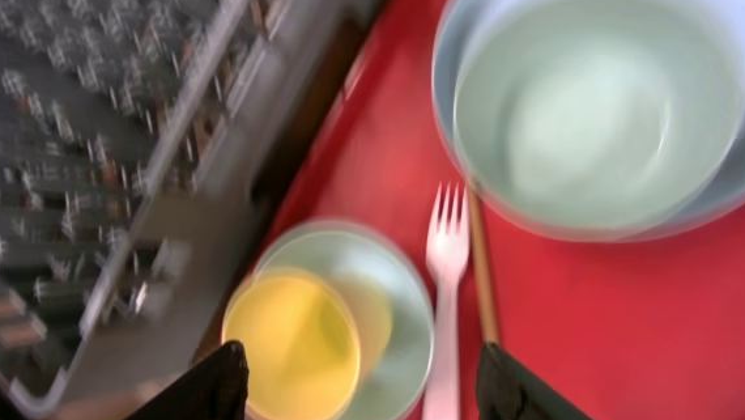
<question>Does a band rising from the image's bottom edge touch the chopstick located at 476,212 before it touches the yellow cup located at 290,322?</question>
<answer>No.</answer>
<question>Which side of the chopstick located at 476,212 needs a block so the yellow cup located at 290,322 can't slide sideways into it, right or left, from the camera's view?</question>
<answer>Left.</answer>
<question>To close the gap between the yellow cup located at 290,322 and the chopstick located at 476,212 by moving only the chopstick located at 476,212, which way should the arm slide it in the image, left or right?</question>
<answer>Left.</answer>
